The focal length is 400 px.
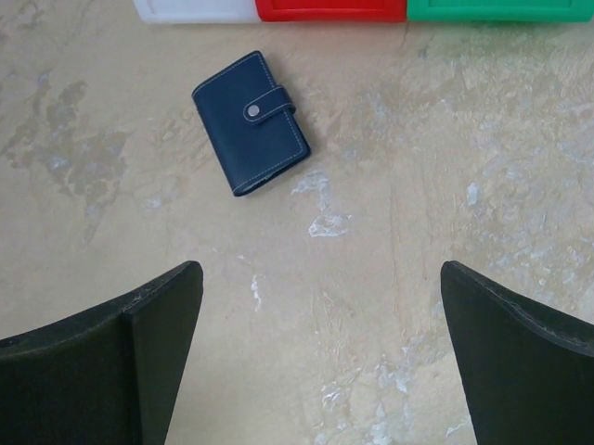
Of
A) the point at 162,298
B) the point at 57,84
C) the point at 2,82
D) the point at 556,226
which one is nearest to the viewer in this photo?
the point at 162,298

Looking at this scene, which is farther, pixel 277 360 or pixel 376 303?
pixel 277 360

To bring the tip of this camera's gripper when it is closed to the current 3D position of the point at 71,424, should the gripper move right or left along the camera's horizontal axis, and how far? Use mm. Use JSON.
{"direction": "left", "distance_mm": 50}

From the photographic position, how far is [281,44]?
358 mm

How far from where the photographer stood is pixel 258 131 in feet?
1.099

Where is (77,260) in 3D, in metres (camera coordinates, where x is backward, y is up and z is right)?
(-0.413, -0.037, -0.217)

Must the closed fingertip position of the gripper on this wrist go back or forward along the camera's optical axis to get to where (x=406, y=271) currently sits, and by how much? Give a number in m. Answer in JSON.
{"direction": "forward", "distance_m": 0.149}

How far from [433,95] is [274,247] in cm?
17.5

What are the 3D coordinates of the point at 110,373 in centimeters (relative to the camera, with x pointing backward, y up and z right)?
(-8.9, -3.2, -4.0)

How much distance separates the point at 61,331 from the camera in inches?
3.38

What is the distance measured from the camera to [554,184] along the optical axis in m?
0.268

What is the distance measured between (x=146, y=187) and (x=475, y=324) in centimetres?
34.6

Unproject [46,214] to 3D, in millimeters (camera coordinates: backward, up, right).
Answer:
(-435, 8, -259)

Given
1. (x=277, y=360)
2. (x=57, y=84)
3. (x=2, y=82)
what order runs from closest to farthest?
(x=277, y=360) → (x=57, y=84) → (x=2, y=82)

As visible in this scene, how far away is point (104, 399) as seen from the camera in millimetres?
86

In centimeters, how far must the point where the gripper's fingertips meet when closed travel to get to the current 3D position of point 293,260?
18.3

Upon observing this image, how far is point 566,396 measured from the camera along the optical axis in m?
0.069

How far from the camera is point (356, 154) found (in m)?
0.322

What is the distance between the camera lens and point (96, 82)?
1.414 feet

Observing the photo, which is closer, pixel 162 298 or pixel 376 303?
pixel 162 298

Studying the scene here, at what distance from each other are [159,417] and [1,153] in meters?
0.478

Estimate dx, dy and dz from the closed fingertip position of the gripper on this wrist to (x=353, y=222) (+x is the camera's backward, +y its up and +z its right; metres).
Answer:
(-0.168, 0.017, 0.036)

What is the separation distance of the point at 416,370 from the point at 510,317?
0.716 feet

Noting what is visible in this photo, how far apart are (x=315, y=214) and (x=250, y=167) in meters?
0.066

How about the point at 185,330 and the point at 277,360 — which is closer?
the point at 185,330

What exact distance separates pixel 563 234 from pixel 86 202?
0.423 metres

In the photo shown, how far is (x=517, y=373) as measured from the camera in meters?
0.088
